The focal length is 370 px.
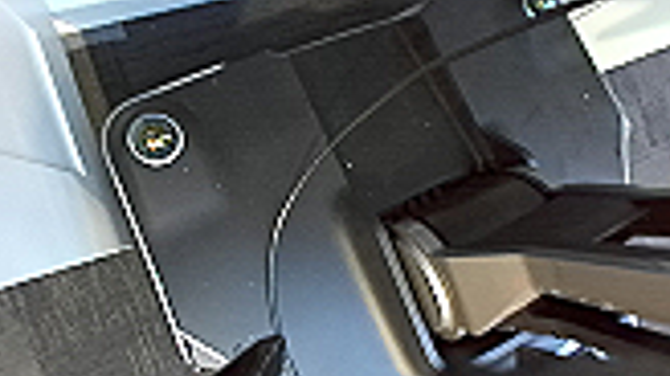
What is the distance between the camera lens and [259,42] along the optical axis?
0.71 m

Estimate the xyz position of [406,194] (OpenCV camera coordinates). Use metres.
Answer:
(0.090, 0.008, 0.466)

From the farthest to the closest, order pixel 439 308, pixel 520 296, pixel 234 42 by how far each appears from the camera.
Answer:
pixel 234 42 → pixel 439 308 → pixel 520 296

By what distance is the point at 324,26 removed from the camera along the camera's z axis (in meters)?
0.75

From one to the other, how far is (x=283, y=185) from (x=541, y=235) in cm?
25.4

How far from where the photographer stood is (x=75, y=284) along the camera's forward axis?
599 millimetres

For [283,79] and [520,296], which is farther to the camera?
[283,79]

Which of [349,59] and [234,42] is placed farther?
[234,42]

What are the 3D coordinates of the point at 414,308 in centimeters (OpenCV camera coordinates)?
(8.3, 12.5, 37.8)

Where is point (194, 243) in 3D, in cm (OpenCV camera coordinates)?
(-14.6, 5.7, 37.7)

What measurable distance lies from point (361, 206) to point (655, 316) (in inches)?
10.42

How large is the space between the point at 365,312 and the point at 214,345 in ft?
0.52

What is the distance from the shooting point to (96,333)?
603 millimetres

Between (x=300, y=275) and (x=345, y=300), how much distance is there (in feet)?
0.18

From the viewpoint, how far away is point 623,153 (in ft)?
1.74

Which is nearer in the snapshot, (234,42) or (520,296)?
(520,296)

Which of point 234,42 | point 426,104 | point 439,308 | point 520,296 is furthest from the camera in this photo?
point 234,42

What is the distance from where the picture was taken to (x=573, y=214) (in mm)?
302

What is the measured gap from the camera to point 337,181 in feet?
1.39

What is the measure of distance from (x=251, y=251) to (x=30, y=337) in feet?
1.56

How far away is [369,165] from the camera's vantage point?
1.534 feet

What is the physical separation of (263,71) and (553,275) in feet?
1.18

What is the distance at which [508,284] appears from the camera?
0.27 meters
